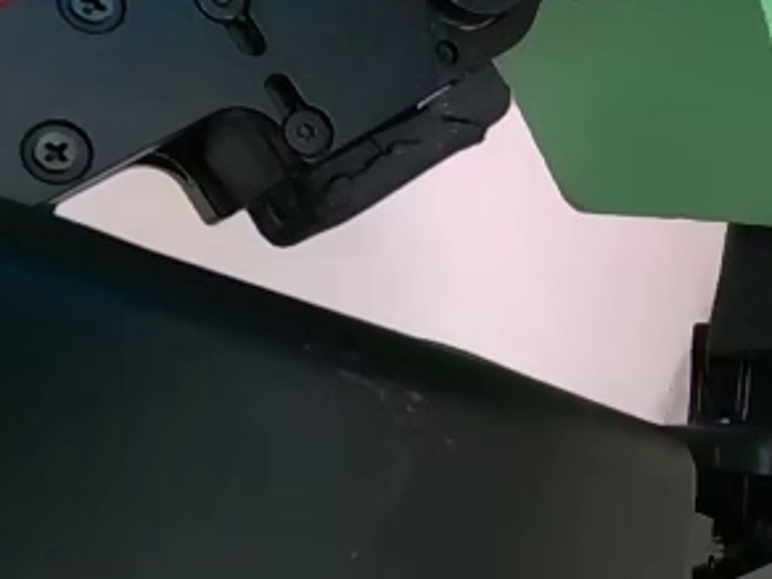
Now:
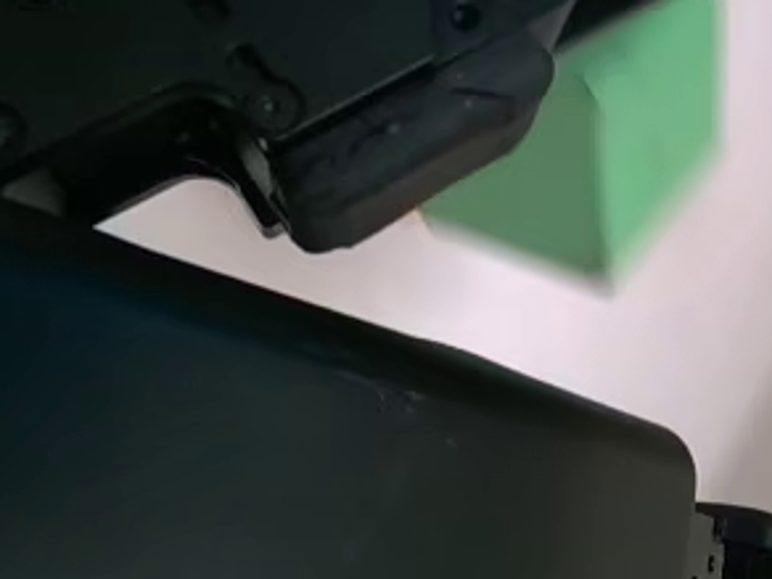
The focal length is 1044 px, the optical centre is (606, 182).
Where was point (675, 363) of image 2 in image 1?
[624, 241]
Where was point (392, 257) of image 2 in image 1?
hidden
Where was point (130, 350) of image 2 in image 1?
on the gripper
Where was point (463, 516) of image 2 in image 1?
on the gripper
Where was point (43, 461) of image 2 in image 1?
on the gripper
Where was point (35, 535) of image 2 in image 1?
on the gripper
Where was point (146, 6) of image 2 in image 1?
on the gripper
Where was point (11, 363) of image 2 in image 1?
on the gripper
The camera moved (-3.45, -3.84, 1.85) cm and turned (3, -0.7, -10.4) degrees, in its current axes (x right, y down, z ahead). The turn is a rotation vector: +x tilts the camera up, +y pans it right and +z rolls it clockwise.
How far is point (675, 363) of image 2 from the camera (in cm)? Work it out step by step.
Match in image 1: (624, 241)
Lens distortion: small
Corrected for the turn = (624, 241) rotated by (-3, 0.7, 10.4) degrees = (621, 299)
Shift in y = 299 - 363 = -64 px
Pixels from centre = 299 - 182 = 117 px
Depth = (focal length * move down - pixels from centre * move ahead) / shift = (1044 * (-3.84) - 117 * 1.85) / (-64) = (-4008.96 - 216.45) / (-64) = -4225.41 / (-64) = 66.0 cm
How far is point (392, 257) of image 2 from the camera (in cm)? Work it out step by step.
Match in image 1: hidden, so can't triangulate
Estimated depth: about 37.9 cm
